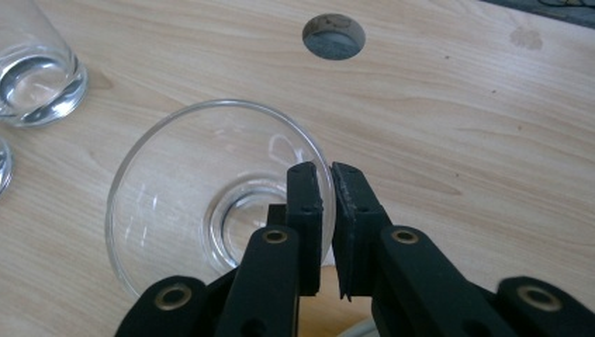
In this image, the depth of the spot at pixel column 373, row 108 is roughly 21.5 centimeters.
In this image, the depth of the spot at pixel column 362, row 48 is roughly 23.6 centimeters.
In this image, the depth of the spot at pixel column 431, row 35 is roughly 24.4 centimeters.
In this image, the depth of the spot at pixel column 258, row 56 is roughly 23.0 centimeters.
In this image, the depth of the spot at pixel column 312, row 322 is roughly 16.0 centimeters.
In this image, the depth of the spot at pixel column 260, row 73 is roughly 22.4 centimeters.
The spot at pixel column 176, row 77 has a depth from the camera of 22.1 centimeters.
